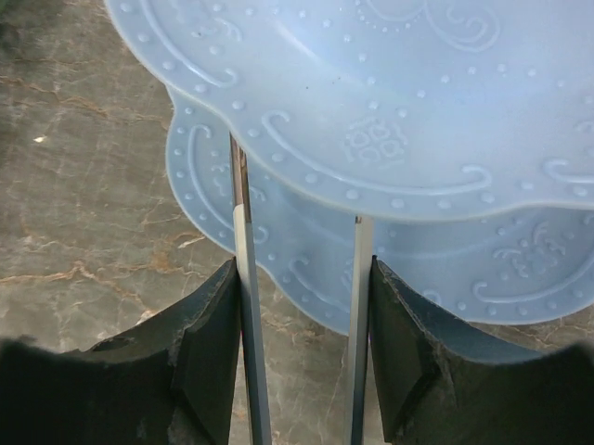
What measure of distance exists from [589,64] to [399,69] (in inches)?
1.89

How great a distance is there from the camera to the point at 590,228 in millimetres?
181

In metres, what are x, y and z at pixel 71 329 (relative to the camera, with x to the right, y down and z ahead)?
(-0.118, 0.056, 0.212)

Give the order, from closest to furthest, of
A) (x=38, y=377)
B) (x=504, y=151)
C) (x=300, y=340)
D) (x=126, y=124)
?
(x=38, y=377) → (x=504, y=151) → (x=300, y=340) → (x=126, y=124)

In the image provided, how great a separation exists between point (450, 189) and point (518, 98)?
0.113ft

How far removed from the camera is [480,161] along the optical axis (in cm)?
9.1

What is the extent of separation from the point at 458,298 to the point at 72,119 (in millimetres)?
232

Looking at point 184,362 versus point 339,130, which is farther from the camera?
point 339,130

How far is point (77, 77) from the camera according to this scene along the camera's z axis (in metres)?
0.24

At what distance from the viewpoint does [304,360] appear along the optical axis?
0.20m

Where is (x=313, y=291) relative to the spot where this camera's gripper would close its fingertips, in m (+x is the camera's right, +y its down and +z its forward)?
(0.004, 0.014, 0.035)

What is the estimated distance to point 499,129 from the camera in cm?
9.6

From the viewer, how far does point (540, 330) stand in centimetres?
18.6

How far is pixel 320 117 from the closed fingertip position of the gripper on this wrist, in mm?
65

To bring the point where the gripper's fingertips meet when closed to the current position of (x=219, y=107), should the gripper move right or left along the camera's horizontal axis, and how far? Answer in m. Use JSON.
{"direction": "left", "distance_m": 0.023}

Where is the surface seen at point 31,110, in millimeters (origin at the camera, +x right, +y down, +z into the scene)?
(-157, -66, 241)

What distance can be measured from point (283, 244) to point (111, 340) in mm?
118

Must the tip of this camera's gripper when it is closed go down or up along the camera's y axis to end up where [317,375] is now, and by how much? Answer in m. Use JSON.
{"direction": "down", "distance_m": 0.057}

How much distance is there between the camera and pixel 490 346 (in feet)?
0.23

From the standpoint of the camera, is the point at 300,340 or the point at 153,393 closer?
the point at 153,393

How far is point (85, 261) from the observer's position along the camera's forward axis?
0.718 feet

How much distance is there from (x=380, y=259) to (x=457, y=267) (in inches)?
1.43

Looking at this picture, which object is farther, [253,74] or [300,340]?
[300,340]

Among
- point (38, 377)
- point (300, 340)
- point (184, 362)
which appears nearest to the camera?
point (38, 377)

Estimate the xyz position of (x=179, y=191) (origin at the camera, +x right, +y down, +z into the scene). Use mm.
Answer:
(-56, -15, 193)

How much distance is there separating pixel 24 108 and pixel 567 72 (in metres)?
0.27

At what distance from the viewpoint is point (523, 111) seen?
3.83 inches
